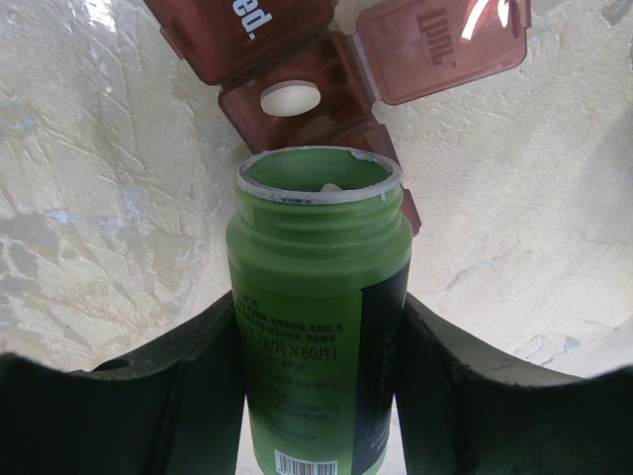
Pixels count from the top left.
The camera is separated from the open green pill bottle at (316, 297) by 8.6cm.
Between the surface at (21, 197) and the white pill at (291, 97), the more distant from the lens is the surface at (21, 197).
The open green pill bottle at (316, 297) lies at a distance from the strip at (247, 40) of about 6.4cm.
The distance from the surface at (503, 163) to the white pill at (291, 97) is 10.0cm.
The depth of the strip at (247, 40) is 9.4cm.
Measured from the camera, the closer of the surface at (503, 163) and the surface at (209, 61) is the surface at (209, 61).
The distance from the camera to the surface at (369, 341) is 9.7cm.
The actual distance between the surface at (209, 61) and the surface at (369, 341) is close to 8.0cm.
